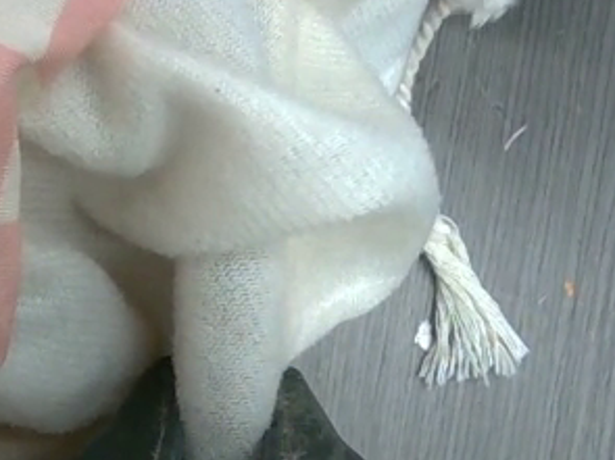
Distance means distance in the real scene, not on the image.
measured distance the point at (199, 30) to the point at (380, 350): 181 mm.
measured distance the point at (370, 377) to the point at (186, 450): 159 mm.
measured distance the point at (470, 288) to the point at (390, 121): 164 mm.
the point at (470, 288) depth: 272 mm.
the point at (40, 140) vs the point at (370, 377) nearer camera: The point at (40, 140).
